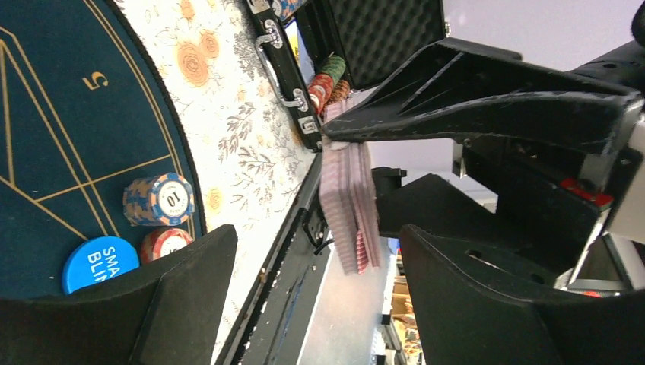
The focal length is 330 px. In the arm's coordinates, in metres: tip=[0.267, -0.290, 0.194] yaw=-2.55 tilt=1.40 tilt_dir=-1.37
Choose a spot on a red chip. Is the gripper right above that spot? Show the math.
Red chip: pixel (166, 239)
Going straight down, the gripper lands at: (88, 241)
Offset right in the picture ≈ 0.053 m
Offset up in the picture ≈ 0.005 m
Picture right, in the arm's axes = (cos(yaw), sin(yaw)) = (cos(-2.55), sin(-2.55)) = (-0.830, -0.558)
Picture up, in the arm's axes = (-sin(yaw), cos(yaw)) = (0.558, -0.830)
Move = offset right · picture right + offset up · picture up = 0.053 · (-0.830, -0.558) + 0.005 · (0.558, -0.830) = (-0.041, -0.034) m
Target = tip + move = (0.267, -0.290) + (-0.041, -0.034) = (0.226, -0.324) m
Distance to move = √((-0.041)² + (-0.034)²) = 0.053 m
Lined up (within 0.02 m)? 0.053 ≥ 0.02, so no
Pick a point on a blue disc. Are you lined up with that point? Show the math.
Blue disc: pixel (103, 258)
Going straight down, the gripper lands at: (88, 241)
Offset right in the picture ≈ 0.012 m
Offset up in the picture ≈ -0.011 m
Picture right, in the arm's axes = (cos(yaw), sin(yaw)) = (cos(-2.55), sin(-2.55)) = (-0.830, -0.558)
Picture up, in the arm's axes = (-sin(yaw), cos(yaw)) = (0.558, -0.830)
Move = offset right · picture right + offset up · picture up = 0.012 · (-0.830, -0.558) + (-0.011) · (0.558, -0.830) = (-0.016, 0.002) m
Target = tip + move = (0.267, -0.290) + (-0.016, 0.002) = (0.251, -0.288) m
Distance to move = √((-0.016)² + 0.002²) = 0.016 m
Lined up (within 0.02 m)? 0.016 < 0.02, so yes
